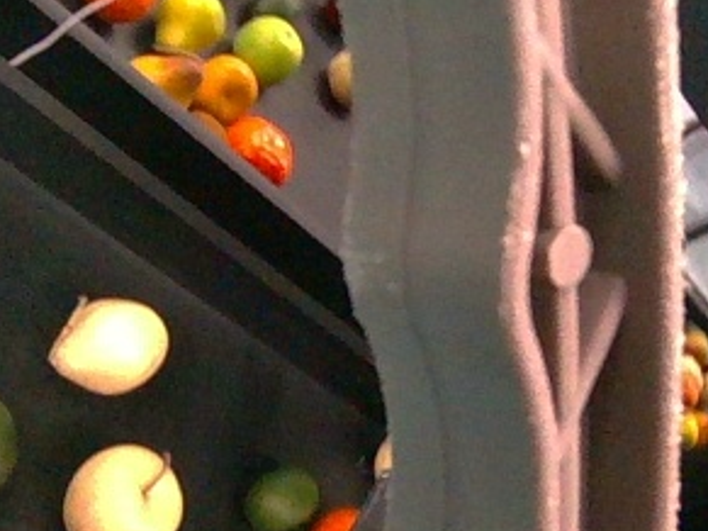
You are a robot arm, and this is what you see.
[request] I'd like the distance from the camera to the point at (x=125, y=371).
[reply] 71.6 cm.
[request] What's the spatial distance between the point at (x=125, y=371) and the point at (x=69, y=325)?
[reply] 5.5 cm.
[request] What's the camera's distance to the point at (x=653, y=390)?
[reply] 6.6 cm.
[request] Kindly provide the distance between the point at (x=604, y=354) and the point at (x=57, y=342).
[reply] 68.7 cm.
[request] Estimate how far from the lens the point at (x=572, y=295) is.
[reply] 6.4 cm.
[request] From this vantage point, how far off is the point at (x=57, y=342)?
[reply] 71.1 cm.
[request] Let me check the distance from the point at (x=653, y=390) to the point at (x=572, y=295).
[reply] 0.9 cm.
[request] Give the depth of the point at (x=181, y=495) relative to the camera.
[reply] 70.8 cm.
